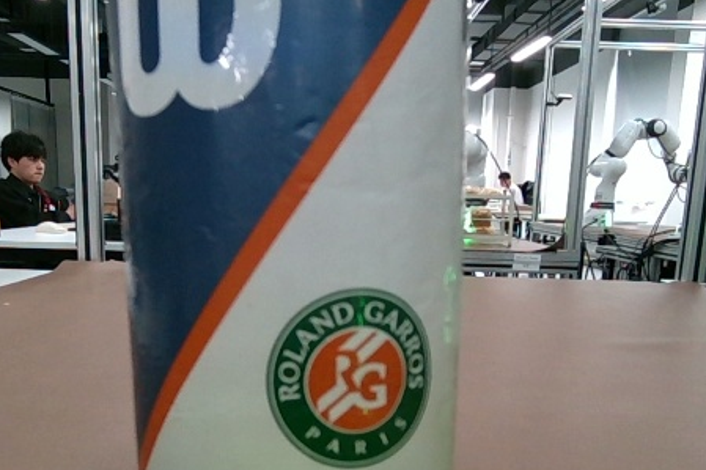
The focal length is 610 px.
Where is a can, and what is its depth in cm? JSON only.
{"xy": [288, 54], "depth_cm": 8.8}
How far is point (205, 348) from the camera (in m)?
0.097
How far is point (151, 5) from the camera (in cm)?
9.2
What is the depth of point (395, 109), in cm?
9.3
